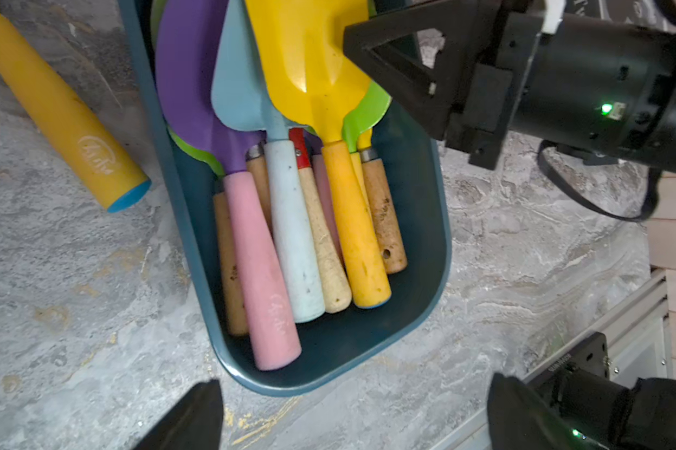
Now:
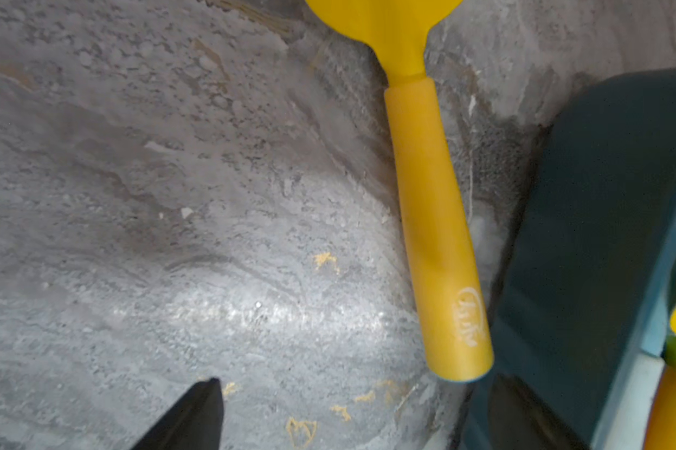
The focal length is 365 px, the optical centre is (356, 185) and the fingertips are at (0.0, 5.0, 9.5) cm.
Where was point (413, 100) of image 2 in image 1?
out of view
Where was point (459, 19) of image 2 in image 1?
out of view
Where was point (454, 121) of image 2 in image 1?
[62, 44]
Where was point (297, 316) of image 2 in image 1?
out of view
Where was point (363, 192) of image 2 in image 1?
[6, 115]
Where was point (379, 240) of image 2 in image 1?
[43, 146]
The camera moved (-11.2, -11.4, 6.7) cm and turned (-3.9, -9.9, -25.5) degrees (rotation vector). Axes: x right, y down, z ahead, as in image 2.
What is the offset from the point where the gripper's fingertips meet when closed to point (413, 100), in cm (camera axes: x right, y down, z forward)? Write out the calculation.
In image 1: out of view, so can't triangulate
Depth ≈ 11.8 cm
Right of the camera ≈ 1.9 cm
Down from the camera ≈ -2.6 cm
From the fingertips = (right, down, depth) - fingertips = (1.9, -2.6, 11.8) - (0.0, 5.0, 9.5) = (1.9, -7.6, 2.3) cm
Would the fingertips close on that exact spot? no
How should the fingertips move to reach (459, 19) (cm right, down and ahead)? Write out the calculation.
In image 1: out of view, so can't triangulate
Depth ≈ 13.2 cm
Right of the camera ≈ 3.8 cm
Down from the camera ≈ -5.6 cm
From the fingertips = (right, down, depth) - fingertips = (3.8, -5.6, 13.2) - (0.0, 5.0, 9.5) = (3.8, -10.6, 3.7) cm
Would the fingertips close on that exact spot? no
